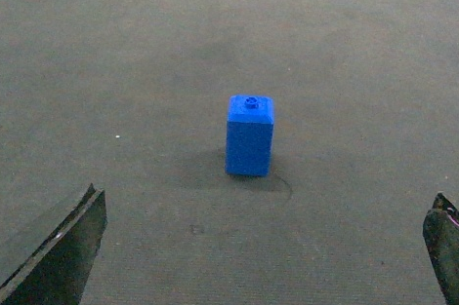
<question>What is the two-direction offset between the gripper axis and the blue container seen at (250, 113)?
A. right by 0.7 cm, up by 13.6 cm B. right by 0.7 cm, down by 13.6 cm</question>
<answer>B</answer>
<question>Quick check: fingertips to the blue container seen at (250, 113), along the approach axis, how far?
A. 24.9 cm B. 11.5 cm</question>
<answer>A</answer>
